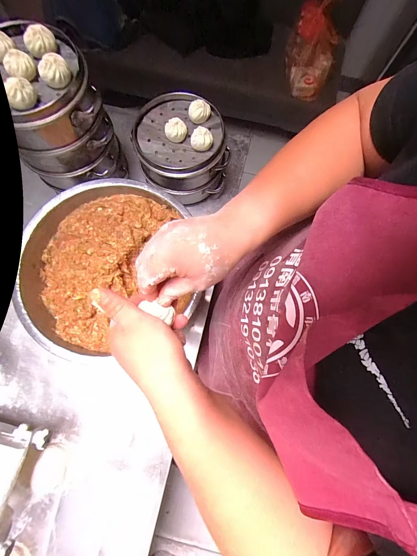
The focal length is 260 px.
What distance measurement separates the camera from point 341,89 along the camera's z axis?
1.644m

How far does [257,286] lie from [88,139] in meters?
0.421

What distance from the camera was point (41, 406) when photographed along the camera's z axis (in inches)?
20.65

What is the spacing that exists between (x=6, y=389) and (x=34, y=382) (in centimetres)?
5.8

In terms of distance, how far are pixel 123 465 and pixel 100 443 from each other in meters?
0.066

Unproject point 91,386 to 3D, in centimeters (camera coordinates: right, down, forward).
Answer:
(-24.4, 22.6, 53.9)

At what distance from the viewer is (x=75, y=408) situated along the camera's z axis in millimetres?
527

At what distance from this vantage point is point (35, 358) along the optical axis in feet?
1.789

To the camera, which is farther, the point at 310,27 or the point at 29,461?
the point at 310,27

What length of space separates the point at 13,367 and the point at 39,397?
8.5 cm

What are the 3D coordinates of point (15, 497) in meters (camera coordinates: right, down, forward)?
(-0.364, 0.414, 0.486)

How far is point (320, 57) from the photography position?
4.179 ft

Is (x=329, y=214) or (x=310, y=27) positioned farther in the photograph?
(x=310, y=27)

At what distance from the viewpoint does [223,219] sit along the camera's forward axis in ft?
0.848

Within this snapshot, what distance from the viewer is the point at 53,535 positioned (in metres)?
0.473

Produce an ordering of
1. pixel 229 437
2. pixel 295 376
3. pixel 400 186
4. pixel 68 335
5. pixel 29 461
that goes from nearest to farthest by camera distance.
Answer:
pixel 295 376
pixel 400 186
pixel 229 437
pixel 68 335
pixel 29 461

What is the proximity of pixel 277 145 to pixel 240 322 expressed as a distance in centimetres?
157.5

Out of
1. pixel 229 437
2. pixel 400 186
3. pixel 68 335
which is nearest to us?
pixel 400 186

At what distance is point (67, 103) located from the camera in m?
0.420

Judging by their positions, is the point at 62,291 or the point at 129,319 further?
the point at 62,291

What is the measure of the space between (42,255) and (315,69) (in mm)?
1506

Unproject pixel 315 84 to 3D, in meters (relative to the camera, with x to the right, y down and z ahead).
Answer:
(0.546, -0.986, 1.311)

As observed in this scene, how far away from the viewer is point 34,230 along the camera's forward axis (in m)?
0.497
